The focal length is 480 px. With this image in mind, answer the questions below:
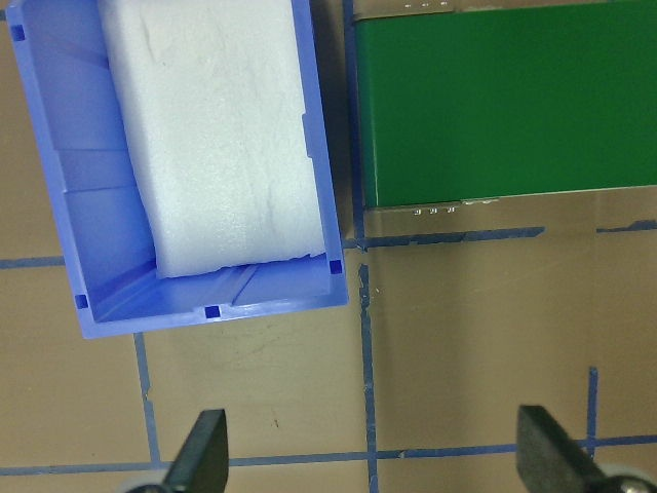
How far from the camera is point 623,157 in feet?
1.298

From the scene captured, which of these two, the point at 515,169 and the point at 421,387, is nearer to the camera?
the point at 515,169

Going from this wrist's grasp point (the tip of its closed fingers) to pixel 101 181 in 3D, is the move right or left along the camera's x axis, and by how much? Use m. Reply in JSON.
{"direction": "left", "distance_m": 0.200}

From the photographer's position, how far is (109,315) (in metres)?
0.370

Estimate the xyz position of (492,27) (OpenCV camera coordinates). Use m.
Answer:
(0.128, -0.176, 0.379)

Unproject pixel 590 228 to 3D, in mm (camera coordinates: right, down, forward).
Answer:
(261, -20, 479)

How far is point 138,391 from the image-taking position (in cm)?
51.6

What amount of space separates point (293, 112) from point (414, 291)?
215 mm

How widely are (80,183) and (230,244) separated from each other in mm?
138

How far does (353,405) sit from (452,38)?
37.1 centimetres

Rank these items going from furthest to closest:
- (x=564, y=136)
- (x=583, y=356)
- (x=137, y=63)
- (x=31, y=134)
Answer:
(x=583, y=356), (x=31, y=134), (x=137, y=63), (x=564, y=136)

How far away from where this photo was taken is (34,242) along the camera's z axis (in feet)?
1.597

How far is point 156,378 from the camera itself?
0.513m

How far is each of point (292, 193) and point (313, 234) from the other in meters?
0.043

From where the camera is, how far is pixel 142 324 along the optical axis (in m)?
0.356

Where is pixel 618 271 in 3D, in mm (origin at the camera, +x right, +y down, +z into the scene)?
(294, 24, 487)

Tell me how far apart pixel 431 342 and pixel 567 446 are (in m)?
0.390

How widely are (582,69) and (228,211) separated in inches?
12.78

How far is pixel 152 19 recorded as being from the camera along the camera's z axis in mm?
417

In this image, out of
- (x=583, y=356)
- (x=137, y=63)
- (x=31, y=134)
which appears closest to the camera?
(x=137, y=63)

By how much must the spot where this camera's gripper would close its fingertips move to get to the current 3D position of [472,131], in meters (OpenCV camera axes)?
(0.104, -0.154, 0.233)

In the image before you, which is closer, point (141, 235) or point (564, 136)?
point (564, 136)

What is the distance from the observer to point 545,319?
0.497 m

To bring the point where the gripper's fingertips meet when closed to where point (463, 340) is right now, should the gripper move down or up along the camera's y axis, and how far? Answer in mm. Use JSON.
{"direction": "down", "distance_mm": 40}

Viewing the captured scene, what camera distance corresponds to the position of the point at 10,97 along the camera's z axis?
461 millimetres

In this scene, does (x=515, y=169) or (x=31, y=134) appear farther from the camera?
(x=31, y=134)

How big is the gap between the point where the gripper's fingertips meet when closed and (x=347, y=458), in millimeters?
407
